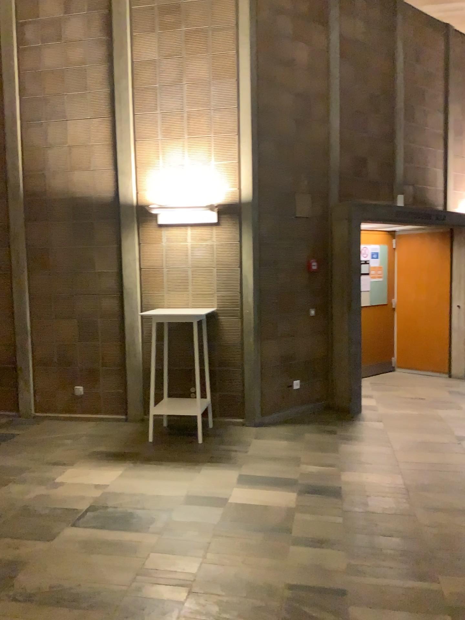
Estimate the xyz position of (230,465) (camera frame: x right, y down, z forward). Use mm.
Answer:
(-11, 1280, 4066)

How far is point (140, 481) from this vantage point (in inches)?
147

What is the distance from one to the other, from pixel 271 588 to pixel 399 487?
1.50 m

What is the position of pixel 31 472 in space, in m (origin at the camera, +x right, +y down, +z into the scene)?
(-1.54, 1.30, 3.95)

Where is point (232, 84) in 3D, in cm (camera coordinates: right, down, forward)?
(1, -208, 490)

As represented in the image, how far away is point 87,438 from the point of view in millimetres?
4688

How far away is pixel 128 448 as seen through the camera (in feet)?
14.6

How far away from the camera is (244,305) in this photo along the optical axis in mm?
4953

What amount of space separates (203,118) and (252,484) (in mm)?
3362

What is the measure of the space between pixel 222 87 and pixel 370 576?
423 cm

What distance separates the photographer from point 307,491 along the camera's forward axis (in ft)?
11.7

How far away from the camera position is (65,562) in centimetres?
275

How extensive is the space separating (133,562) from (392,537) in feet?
4.80

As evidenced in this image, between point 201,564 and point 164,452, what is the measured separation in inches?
66.4

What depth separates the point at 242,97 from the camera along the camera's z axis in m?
4.88

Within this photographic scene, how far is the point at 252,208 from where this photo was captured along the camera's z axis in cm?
493

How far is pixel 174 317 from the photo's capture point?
15.5 ft
